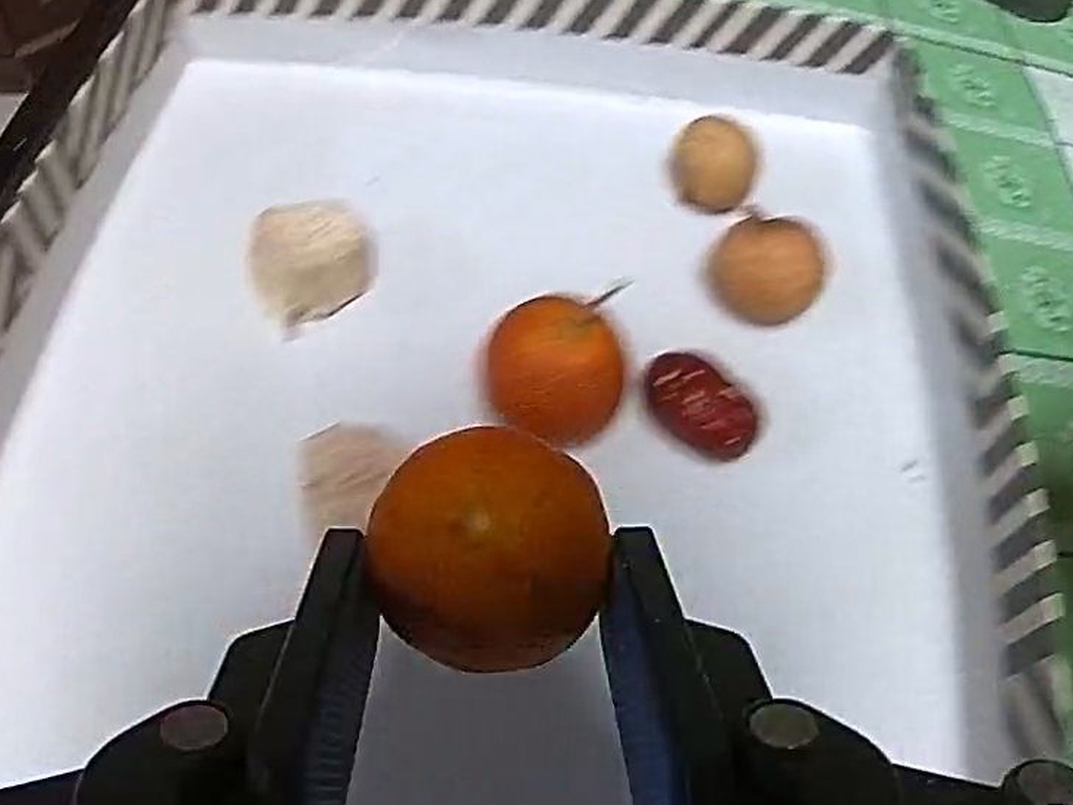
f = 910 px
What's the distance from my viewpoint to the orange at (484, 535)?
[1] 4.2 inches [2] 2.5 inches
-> 1
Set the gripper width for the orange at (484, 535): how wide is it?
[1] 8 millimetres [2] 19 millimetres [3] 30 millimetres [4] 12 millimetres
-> 3
